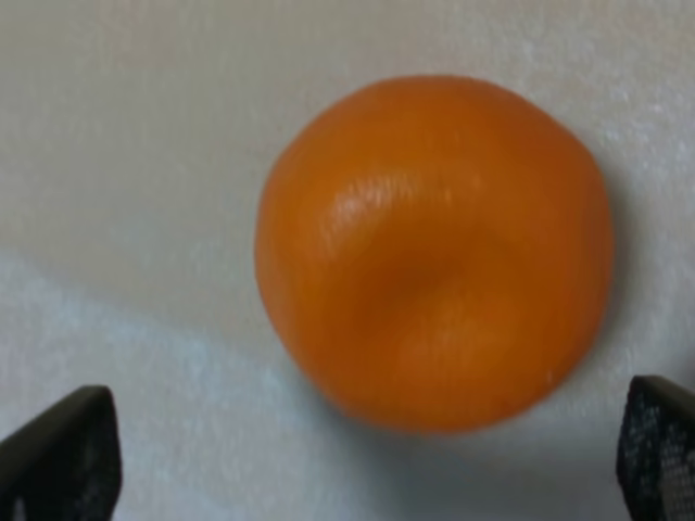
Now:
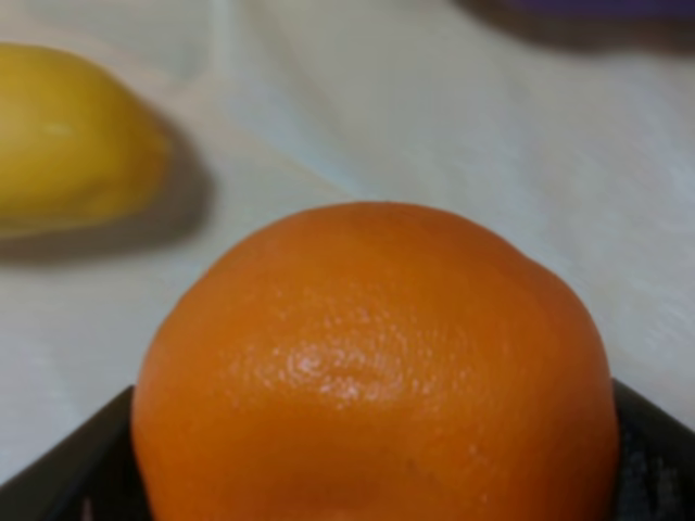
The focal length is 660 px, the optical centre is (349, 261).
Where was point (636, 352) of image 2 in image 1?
[578, 46]
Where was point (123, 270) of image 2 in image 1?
out of view
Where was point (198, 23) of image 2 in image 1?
out of view
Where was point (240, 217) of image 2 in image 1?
out of view
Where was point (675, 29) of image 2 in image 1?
out of view
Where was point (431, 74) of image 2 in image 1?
out of view
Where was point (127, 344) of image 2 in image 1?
out of view
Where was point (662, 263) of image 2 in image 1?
out of view
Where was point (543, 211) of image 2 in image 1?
out of view
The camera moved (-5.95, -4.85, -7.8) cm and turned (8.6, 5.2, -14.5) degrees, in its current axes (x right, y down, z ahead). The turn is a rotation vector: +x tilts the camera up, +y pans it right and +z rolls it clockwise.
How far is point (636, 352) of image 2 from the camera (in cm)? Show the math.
In image 1: (578, 46)
Lens distortion: small
Corrected for the turn = (578, 46) rotated by (-8.6, -5.2, 14.5) degrees = (539, 207)
Disparity in y = 207 - 352 = -145 px
Pixels from centre = 207 - 261 = -54 px
Depth = (focal length * move down - pixels from centre * move ahead) / disparity = (660 * (-4.85) - (-54) * (-7.8)) / (-145) = (-3201 - 421.2) / (-145) = -3622.2 / (-145) = 25.0 cm
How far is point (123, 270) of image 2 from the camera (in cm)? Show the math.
In image 1: out of view, so can't triangulate
Depth ≈ 25.0 cm
